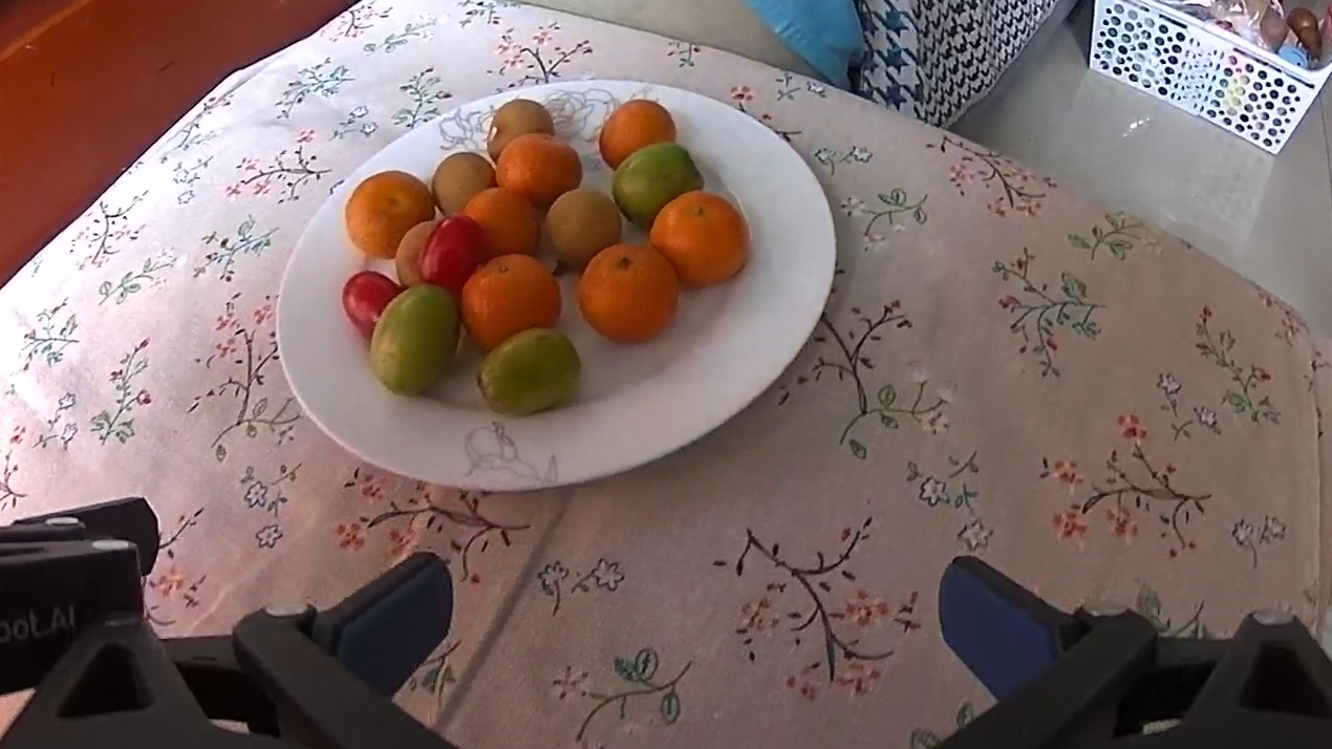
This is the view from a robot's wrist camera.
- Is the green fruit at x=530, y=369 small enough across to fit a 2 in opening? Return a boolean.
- true
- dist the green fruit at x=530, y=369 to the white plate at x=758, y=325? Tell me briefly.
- Somewhere around 2.9 in.
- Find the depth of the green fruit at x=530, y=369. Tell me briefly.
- Depth: 8.9 in.
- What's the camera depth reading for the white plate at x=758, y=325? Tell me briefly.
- Roughly 9.7 in from the viewpoint.
